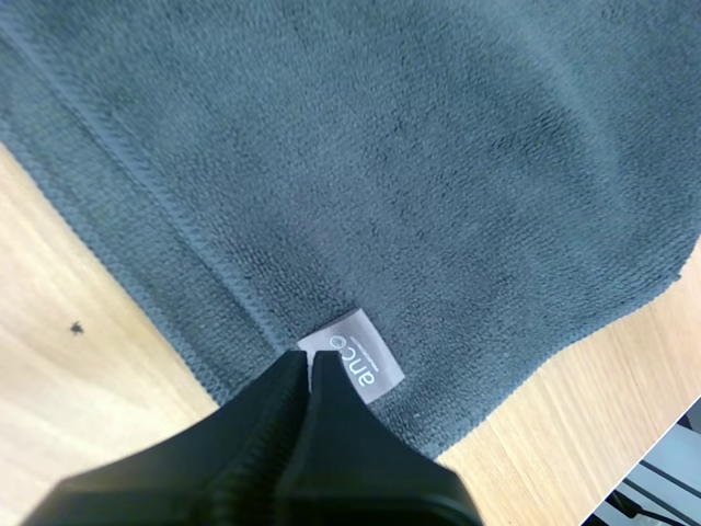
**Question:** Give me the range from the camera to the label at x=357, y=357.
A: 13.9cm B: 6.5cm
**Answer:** A

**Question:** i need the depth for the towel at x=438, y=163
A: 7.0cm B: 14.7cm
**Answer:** B

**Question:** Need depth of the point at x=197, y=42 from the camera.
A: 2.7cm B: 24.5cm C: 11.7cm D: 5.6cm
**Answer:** C

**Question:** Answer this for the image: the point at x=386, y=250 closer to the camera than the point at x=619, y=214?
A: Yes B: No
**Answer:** A

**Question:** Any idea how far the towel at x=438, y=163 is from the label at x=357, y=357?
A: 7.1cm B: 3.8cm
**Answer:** A

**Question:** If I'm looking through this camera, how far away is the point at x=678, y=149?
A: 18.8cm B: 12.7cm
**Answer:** A

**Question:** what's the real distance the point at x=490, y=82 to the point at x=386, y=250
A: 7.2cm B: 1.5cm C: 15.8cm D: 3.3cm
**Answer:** A

